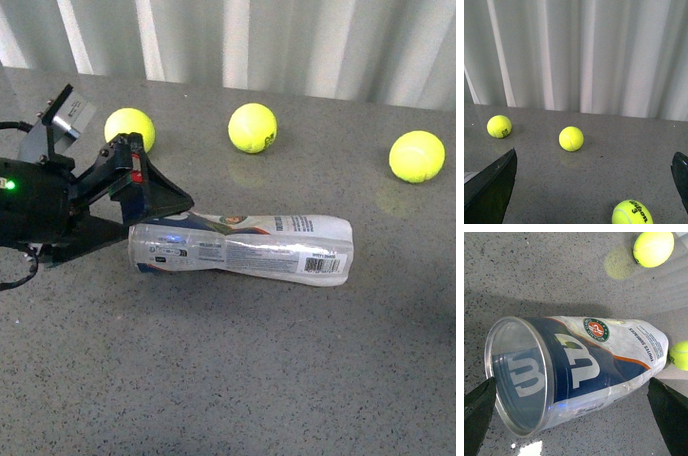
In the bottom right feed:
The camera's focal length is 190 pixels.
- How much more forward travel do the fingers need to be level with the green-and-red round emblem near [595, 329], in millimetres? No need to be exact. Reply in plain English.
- The approach-axis offset between the TCP and the green-and-red round emblem near [595, 329] is 79 millimeters.
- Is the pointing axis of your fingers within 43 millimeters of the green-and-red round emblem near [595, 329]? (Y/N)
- Y
